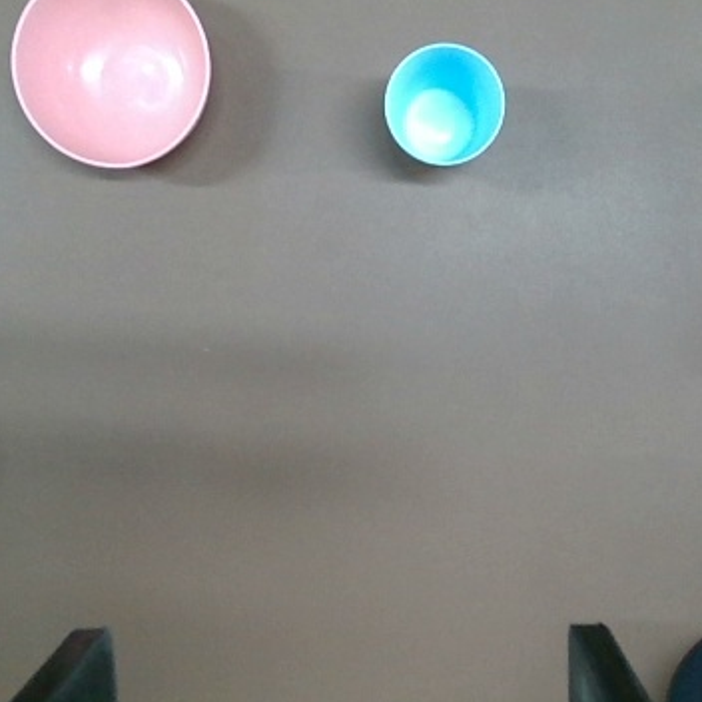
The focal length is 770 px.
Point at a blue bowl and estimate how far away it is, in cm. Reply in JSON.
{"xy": [445, 96], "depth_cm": 55.5}
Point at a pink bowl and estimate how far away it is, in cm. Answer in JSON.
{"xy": [108, 56], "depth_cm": 55.3}
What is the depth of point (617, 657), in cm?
13.3
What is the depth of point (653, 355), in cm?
58.7
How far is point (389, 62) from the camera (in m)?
0.560
